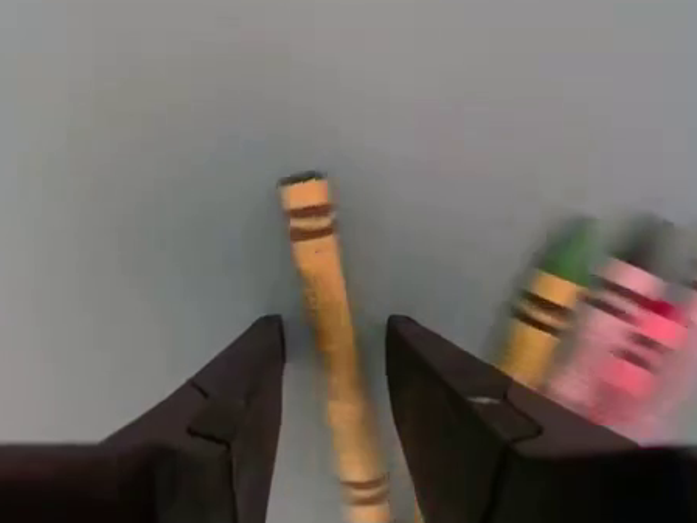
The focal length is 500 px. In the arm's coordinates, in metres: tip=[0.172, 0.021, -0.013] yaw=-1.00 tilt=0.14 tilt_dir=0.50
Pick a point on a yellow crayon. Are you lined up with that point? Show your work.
Yellow crayon: pixel (322, 273)
Where the gripper would land: (337, 339)
Gap right in the image ≈ -0.004 m
Gap up in the image ≈ 0.017 m
Image right, in the arm's axes = (cos(yaw), sin(yaw)) = (cos(-1.00), sin(-1.00)) = (0.540, -0.841)
Image up, in the arm's axes = (-sin(yaw), cos(yaw)) = (0.841, 0.540)
Move = gap right × image right + gap up × image up = -0.004 × (0.540, -0.841) + 0.017 × (0.841, 0.540) = (0.012, 0.013) m
New position = tip + move = (0.172, 0.021) + (0.012, 0.013) = (0.184, 0.034) m
Length of the move = √(0.012² + 0.013²) = 0.018 m
Lined up (within 0.02 m)? 0.018 < 0.02, so yes
